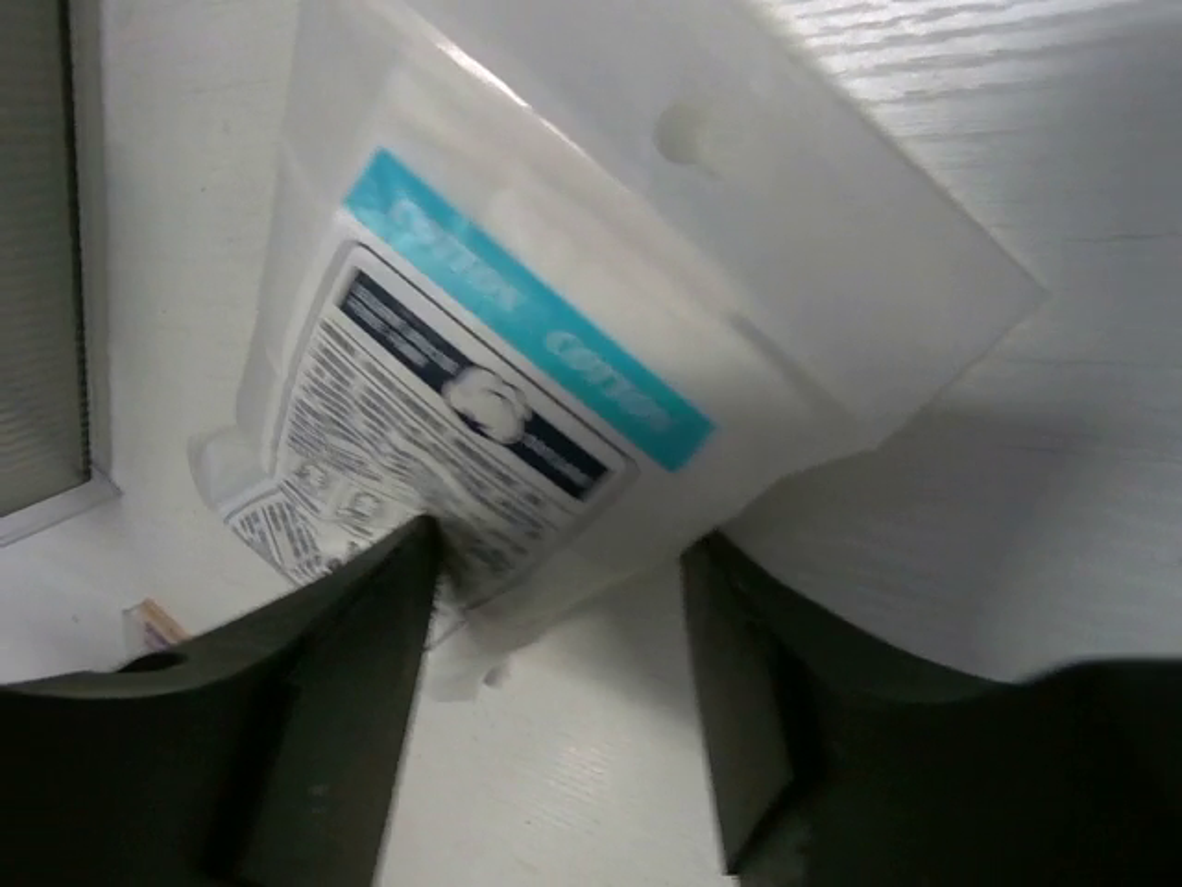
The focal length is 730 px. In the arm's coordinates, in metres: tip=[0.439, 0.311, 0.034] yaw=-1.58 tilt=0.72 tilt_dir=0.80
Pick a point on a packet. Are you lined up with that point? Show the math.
Packet: at (499, 352)
Where the gripper would land if it went straight down: (600, 506)
Error right in the image ≈ 0.007 m (as if seen from straight overhead; perspective puts the point's pixel left of the landing spot)
Error up in the image ≈ 0.045 m
Image right, in the arm's axes = (cos(yaw), sin(yaw)) = (cos(-1.58), sin(-1.58)) = (-0.009, -1.000)
Image up, in the arm's axes = (-sin(yaw), cos(yaw)) = (1.000, -0.009)
Move = error right * image right + error up * image up = 0.007 * (-0.009, -1.000) + 0.045 * (1.000, -0.009) = (0.045, -0.007) m
Target = tip + move = (0.439, 0.311) + (0.045, -0.007) = (0.484, 0.304) m
Length of the move = sqrt(0.045^2 + (-0.007)^2) = 0.046 m
Lined up (within 0.02 m)? 0.046 >= 0.02, so no
